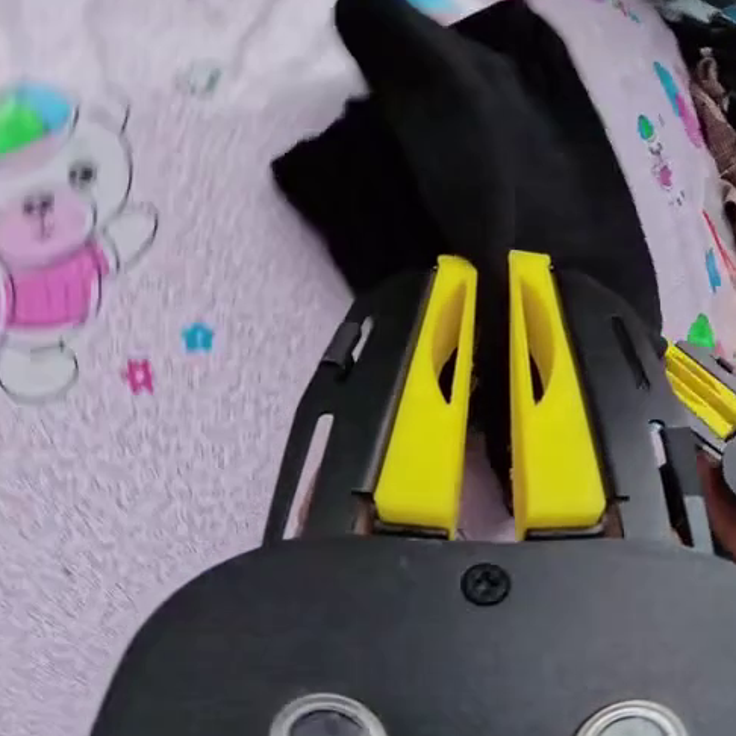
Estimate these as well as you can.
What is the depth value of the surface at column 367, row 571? 5.8 centimetres from the camera.
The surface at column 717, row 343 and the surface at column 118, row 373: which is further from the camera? I think the surface at column 717, row 343.
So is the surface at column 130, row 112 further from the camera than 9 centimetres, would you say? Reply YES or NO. YES.
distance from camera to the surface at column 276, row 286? Somewhere near 24.5 centimetres.
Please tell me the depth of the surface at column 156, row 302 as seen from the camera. 21.4 centimetres or so.
